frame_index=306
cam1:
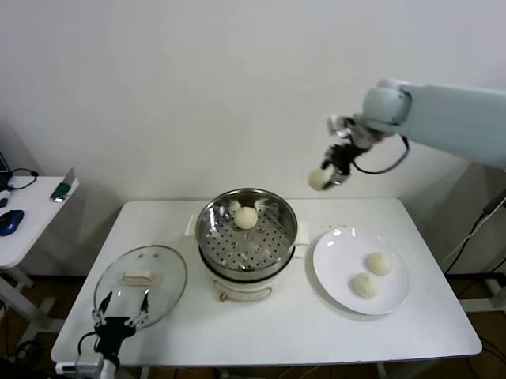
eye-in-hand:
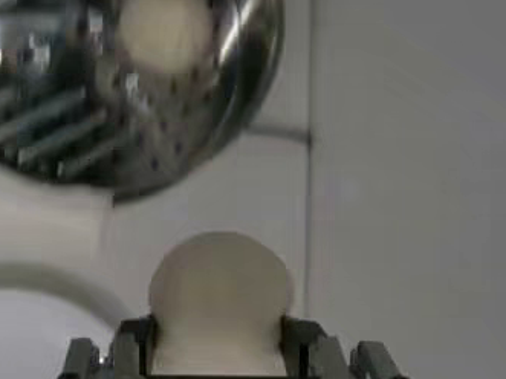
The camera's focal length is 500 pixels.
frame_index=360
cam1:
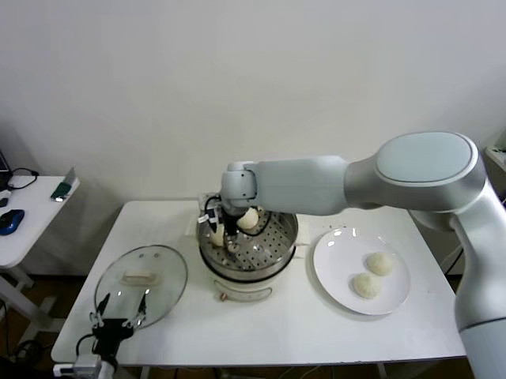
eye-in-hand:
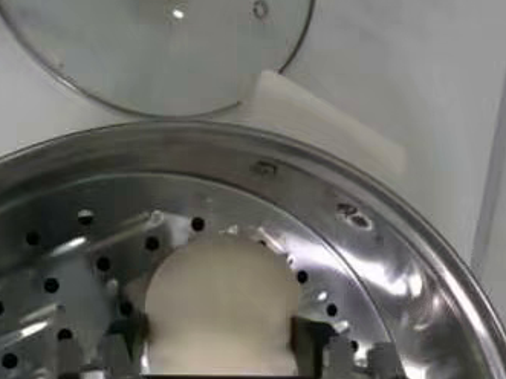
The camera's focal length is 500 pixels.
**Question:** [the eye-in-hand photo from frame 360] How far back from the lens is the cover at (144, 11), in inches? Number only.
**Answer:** 16

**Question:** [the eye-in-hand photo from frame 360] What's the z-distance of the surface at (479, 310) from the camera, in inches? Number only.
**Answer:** 8

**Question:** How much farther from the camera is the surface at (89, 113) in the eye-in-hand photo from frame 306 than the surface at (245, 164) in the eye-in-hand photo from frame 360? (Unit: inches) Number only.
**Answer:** 8

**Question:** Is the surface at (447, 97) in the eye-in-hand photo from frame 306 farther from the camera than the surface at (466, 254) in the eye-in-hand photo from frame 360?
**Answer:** Yes

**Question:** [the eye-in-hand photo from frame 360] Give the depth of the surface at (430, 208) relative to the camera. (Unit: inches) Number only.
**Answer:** 19

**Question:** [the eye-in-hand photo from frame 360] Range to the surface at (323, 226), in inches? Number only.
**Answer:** 9

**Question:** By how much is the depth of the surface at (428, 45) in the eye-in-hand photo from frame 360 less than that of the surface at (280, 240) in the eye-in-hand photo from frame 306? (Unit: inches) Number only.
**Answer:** 5

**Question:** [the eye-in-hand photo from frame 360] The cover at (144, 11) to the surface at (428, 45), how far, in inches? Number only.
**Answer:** 11

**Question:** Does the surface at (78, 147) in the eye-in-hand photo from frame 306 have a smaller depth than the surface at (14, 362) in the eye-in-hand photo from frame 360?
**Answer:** No

